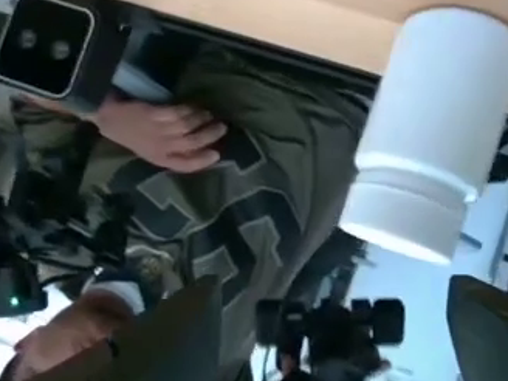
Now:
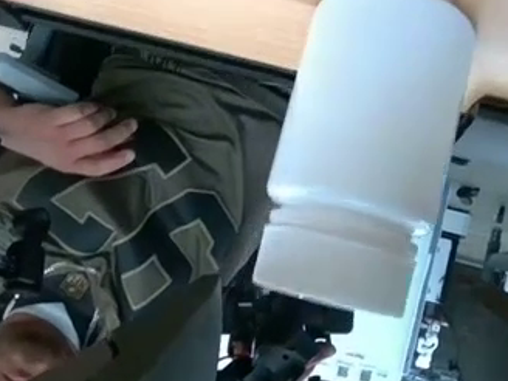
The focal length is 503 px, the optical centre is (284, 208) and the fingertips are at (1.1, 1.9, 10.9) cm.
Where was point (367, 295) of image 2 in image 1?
[428, 236]
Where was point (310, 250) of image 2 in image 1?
[387, 200]
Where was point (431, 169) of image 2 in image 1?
[481, 146]
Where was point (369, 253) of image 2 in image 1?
[430, 205]
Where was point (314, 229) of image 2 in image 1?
[391, 186]
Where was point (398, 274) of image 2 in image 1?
[451, 226]
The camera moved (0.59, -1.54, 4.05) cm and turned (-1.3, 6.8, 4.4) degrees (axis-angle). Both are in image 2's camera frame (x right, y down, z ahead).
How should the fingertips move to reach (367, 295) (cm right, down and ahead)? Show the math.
In image 1: (428, 236)
Lens distortion: small
With the camera's turn undone = (428, 236) rotated by (1.3, -6.8, -4.4) degrees = (366, 215)
Parallax in y = 215 - 295 = -80 px
Pixels from centre = 215 - 208 = 7 px
Depth = (focal length * move down - pixels from centre * move ahead) / parallax = (503 * (-1.54) - 7 * 4.05) / (-80) = (-774.62 - 28.35) / (-80) = -802.97 / (-80) = 10.0 cm
Right of the camera = (x - centre x) * depth / focal length = (367 - 284) * 10.0 / 503 = 1.7 cm
Down from the camera = (y - centre y) * depth / focal length = (295 - 208) * 10.0 / 503 = 1.7 cm
Offset = (right, down, depth) - fingertips = (1.7, 1.7, 10.0) - (1.1, 1.9, 10.9) = (0.6, -0.2, -0.9) cm
Between the fingers? yes
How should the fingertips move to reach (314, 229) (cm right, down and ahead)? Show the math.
In image 1: (391, 186)
Lens distortion: small
With the camera's turn undone = (391, 186) rotated by (1.3, -6.8, -4.4) degrees = (328, 169)
Parallax in y = 169 - 229 = -60 px
Pixels from centre = 169 - 208 = -39 px
Depth = (focal length * move down - pixels from centre * move ahead) / parallax = (503 * (-1.54) - (-39) * 4.05) / (-60) = (-774.62 - (-157.95)) / (-60) = -616.67 / (-60) = 10.3 cm
Right of the camera = (x - centre x) * depth / focal length = (314 - 284) * 10.3 / 503 = 0.6 cm
Down from the camera = (y - centre y) * depth / focal length = (229 - 208) * 10.3 / 503 = 0.4 cm
Offset = (right, down, depth) - fingertips = (0.6, 0.4, 10.3) - (1.1, 1.9, 10.9) = (-0.5, -1.5, -0.6) cm
Between the fingers? maybe
